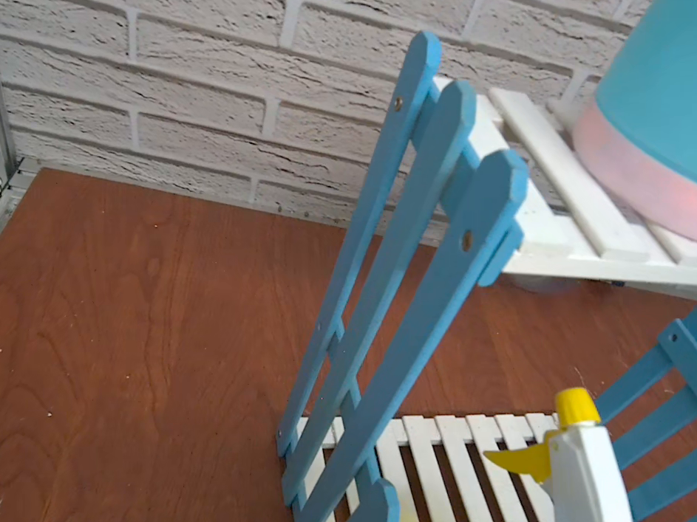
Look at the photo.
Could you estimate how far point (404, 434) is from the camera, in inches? 16.3 in or so.
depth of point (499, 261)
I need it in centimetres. Maybe 15.9 cm.
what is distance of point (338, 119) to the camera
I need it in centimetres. Estimated at 58.1 cm.
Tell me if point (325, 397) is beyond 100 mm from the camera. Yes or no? Yes
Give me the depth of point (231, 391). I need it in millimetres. 410 mm from the camera.
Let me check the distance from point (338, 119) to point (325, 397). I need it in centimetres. That's roughly 36.8 cm.
